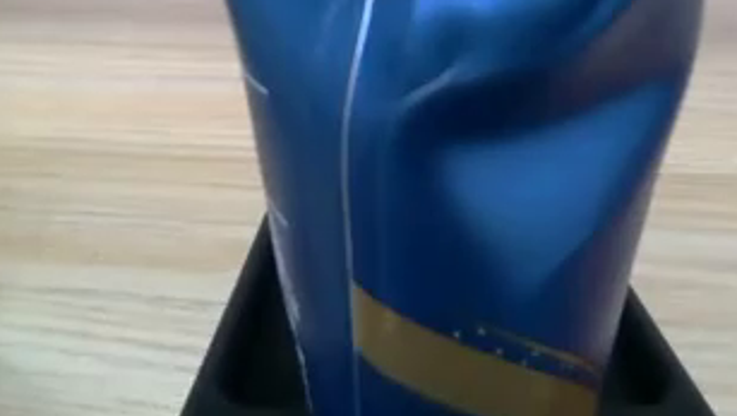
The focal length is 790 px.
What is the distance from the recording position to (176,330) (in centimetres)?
20.8

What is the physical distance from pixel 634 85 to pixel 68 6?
35.9 centimetres

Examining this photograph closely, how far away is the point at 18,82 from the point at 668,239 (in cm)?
25.0

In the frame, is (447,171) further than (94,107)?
No

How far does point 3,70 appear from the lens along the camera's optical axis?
32.1 cm

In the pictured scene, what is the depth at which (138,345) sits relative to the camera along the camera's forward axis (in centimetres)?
20.4

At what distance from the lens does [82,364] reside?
200 mm

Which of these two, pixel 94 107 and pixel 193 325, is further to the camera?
pixel 94 107

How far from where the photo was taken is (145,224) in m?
0.241

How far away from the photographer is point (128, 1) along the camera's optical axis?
36.2cm

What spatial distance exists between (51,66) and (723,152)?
259 mm

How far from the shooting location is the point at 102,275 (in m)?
0.226

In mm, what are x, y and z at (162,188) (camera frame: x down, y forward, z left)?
(-6, 254, 67)

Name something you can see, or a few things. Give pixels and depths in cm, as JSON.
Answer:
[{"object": "blue pouch", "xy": [471, 131], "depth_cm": 5.0}]

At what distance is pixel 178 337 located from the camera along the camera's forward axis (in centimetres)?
20.6

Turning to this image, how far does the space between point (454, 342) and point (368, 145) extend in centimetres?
1.7

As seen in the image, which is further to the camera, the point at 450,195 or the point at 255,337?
the point at 255,337

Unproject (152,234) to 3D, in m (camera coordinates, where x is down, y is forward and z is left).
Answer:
(0.008, 0.237, 0.066)
